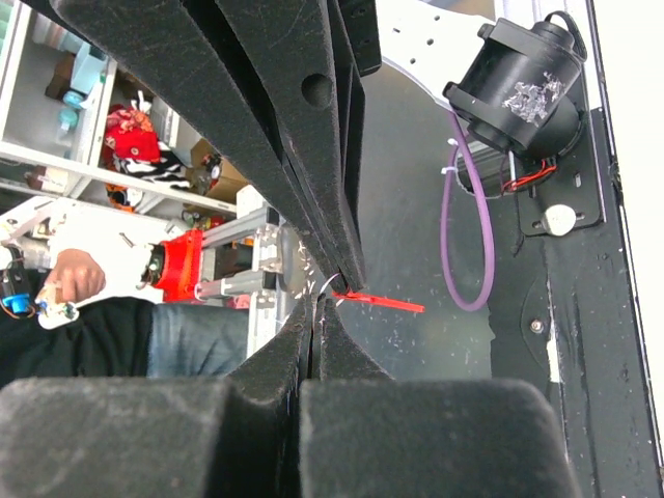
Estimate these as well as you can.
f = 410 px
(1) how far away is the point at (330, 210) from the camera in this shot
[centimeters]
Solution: 12.6 cm
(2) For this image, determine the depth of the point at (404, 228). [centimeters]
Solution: 51.4 cm
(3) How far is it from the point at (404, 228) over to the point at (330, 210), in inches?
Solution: 15.7 in
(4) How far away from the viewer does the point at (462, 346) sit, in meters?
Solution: 0.431 m
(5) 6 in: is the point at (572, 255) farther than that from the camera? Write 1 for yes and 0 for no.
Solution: 1
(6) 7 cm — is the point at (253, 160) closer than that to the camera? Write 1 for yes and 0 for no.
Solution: 0
